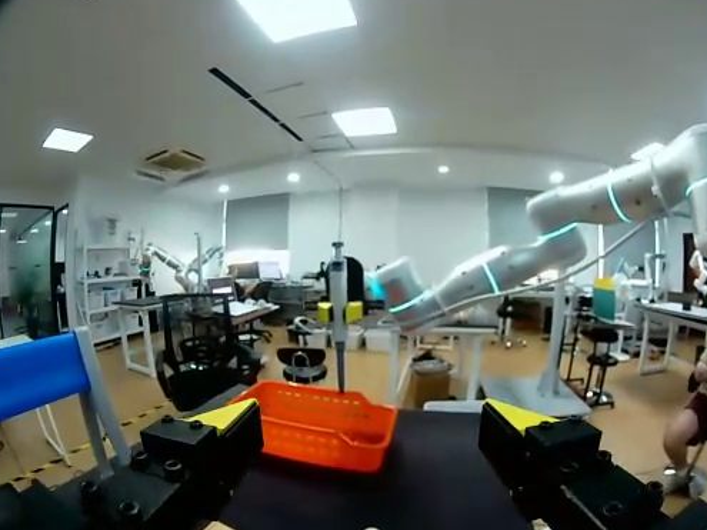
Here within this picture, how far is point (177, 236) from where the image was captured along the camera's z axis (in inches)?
199.21

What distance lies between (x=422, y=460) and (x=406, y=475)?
50 millimetres

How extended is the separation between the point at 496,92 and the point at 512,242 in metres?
3.389

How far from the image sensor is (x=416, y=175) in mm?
4676

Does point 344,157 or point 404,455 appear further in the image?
point 344,157

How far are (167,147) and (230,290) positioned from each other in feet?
7.600

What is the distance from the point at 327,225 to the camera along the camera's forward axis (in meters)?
5.629

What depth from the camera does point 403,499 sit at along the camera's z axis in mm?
341

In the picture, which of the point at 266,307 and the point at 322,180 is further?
the point at 322,180

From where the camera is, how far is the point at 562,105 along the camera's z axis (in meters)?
2.065

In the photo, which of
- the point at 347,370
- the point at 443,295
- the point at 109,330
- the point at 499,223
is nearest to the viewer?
the point at 443,295

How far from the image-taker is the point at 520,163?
3574 mm

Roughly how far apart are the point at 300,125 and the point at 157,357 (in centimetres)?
272.8

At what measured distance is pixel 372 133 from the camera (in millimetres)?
3237

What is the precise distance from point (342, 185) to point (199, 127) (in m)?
2.955

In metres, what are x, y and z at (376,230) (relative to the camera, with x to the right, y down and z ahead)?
(0.405, -0.614, 5.389)

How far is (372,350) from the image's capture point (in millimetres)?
3668

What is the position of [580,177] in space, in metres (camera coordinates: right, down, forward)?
(3.500, -1.465, 3.625)

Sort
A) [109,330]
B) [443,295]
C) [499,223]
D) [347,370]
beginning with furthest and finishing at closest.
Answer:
1. [499,223]
2. [109,330]
3. [347,370]
4. [443,295]

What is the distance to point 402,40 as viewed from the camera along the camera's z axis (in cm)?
166.0

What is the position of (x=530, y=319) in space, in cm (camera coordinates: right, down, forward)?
(314.6, 91.5, 467.4)

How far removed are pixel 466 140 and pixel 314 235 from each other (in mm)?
3285
